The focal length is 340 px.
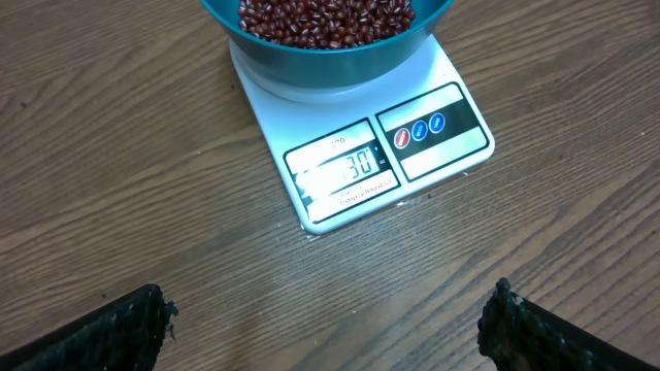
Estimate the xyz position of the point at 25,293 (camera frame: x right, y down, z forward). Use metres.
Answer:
(-0.216, 0.075, 0.234)

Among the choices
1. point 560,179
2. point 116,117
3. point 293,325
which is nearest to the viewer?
point 293,325

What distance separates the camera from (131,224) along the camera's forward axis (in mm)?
246

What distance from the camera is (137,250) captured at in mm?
241

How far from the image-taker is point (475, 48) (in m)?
0.282

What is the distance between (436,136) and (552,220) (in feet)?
0.340

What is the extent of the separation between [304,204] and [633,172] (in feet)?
0.812

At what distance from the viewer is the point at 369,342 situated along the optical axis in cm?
22.1

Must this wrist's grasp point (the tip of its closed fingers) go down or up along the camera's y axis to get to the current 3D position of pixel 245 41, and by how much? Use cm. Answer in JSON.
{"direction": "up", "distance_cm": 11.0}

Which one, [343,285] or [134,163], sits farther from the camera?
[134,163]

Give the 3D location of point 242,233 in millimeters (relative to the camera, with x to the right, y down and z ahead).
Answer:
(-64, 34, 243)

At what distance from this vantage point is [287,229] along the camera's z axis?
0.243 metres

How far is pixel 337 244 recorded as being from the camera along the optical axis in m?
0.239

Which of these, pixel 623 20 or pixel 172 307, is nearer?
pixel 172 307

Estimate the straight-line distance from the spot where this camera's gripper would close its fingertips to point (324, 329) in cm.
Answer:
14.3

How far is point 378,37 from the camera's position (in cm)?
23.0

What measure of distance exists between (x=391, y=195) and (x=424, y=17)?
125 millimetres

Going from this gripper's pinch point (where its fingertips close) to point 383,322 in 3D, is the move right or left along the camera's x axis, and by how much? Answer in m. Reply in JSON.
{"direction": "right", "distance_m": 0.036}

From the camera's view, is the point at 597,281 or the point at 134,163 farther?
the point at 134,163

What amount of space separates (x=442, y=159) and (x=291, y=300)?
0.145 metres

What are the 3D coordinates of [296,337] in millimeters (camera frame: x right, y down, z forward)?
(-23, 101, 223)

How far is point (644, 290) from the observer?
22.6 cm

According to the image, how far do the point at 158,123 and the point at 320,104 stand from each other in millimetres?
135

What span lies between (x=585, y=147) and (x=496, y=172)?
74 mm

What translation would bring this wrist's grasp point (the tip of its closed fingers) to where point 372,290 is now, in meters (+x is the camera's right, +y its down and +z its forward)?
(0.029, 0.038, 0.135)

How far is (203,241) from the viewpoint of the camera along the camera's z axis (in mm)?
242

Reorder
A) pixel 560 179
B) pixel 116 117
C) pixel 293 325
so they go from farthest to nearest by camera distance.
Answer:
1. pixel 116 117
2. pixel 560 179
3. pixel 293 325
